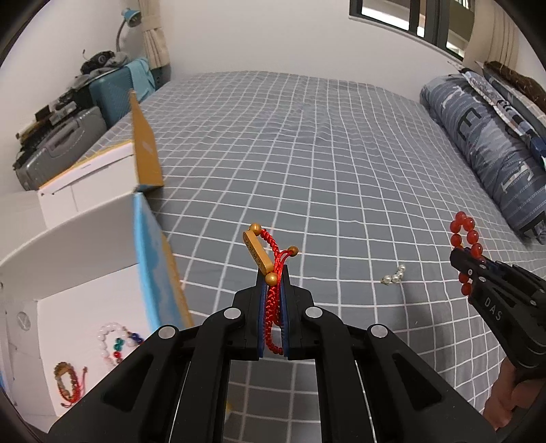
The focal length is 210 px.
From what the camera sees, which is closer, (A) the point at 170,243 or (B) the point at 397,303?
(B) the point at 397,303

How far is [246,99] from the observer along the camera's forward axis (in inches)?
28.05

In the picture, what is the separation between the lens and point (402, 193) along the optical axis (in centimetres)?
39.8

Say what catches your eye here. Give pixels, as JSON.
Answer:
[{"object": "cord bracelet", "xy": [270, 273]}, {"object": "box", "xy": [68, 307]}]

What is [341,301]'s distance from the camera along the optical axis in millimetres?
240

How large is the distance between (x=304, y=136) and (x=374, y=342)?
1.833 feet

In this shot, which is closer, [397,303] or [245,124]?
[397,303]

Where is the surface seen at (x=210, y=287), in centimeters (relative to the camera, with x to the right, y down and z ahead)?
(-7.7, 8.1, 24.9)

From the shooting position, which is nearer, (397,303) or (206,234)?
(397,303)

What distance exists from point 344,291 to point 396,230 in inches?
6.47

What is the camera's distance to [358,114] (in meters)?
0.677

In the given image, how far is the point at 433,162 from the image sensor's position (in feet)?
1.699

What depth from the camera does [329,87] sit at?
79.4cm

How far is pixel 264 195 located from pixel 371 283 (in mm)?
229

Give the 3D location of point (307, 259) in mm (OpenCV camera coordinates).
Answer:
(50, 49, 284)

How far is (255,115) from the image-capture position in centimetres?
63.0

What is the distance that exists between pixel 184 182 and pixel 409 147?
2.256 feet

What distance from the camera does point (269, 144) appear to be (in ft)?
1.637
